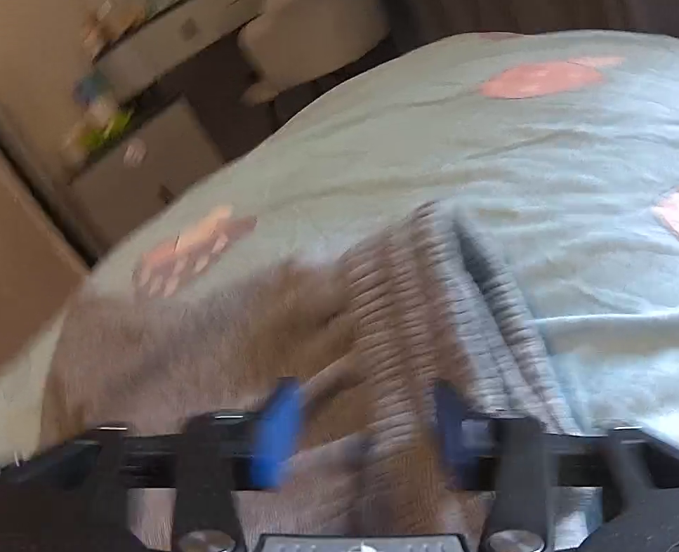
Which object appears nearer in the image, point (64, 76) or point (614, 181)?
point (614, 181)

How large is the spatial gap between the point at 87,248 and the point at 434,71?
4.464 feet

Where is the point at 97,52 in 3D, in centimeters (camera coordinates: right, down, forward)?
(-83.1, -75.8, 152.7)

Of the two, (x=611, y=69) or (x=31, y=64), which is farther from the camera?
(x=31, y=64)

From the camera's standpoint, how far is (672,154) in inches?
11.31

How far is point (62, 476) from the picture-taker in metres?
0.08

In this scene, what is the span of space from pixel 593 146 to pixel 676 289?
6.33 inches

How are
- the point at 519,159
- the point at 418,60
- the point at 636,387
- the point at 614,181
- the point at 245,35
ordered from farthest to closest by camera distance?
the point at 245,35 > the point at 418,60 > the point at 519,159 > the point at 614,181 > the point at 636,387

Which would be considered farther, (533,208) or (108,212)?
(108,212)

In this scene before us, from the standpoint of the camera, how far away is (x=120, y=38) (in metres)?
1.37

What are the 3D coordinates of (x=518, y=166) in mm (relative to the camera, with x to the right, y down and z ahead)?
(131, -81, 363)

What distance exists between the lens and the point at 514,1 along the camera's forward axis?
49.58 inches

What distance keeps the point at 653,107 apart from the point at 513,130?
12.1 centimetres

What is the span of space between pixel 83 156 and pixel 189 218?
3.765 ft

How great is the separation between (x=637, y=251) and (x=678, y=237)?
25mm

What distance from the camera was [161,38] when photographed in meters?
1.37

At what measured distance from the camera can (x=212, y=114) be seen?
159.4 centimetres

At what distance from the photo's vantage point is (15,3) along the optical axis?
1369mm

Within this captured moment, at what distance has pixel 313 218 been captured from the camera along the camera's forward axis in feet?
1.51

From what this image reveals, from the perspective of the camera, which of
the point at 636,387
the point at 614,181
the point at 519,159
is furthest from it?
the point at 519,159

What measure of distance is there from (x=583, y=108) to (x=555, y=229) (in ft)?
0.55

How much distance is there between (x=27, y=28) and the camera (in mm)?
1421

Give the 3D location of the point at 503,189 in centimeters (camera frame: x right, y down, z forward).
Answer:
(11.4, -6.0, 34.8)
